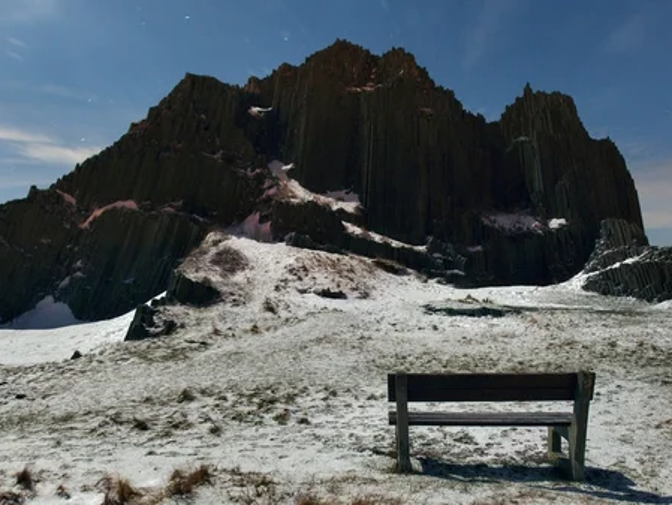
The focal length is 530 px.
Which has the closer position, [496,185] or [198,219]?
[198,219]

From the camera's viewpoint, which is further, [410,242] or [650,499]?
[410,242]

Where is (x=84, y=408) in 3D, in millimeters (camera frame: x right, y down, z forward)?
(-5800, 3589, 11862)

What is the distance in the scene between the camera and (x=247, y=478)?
652 centimetres

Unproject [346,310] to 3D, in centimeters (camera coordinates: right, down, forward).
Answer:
(48, 282, 2573)

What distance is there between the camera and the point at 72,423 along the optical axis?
1063cm

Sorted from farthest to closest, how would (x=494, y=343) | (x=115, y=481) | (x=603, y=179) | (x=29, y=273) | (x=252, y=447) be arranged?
(x=603, y=179), (x=29, y=273), (x=494, y=343), (x=252, y=447), (x=115, y=481)

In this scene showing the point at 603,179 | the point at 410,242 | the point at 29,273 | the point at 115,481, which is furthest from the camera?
the point at 603,179

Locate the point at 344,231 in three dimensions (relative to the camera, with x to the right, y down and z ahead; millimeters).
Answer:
(696, -1726, 43573)

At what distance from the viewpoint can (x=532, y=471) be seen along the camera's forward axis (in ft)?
24.3

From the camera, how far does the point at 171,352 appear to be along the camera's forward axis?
18.2m

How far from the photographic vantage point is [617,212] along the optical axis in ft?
197

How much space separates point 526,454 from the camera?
8102 mm

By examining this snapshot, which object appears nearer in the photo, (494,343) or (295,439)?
(295,439)

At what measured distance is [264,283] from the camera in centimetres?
3040

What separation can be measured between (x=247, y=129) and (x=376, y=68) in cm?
1769

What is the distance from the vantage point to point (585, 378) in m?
6.94

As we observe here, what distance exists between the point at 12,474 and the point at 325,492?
13.9ft

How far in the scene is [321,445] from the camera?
8299 mm

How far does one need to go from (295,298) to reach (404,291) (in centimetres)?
880

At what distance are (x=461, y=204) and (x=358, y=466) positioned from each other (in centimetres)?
4896

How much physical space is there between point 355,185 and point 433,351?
3751cm

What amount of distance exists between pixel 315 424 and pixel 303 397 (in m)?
2.04
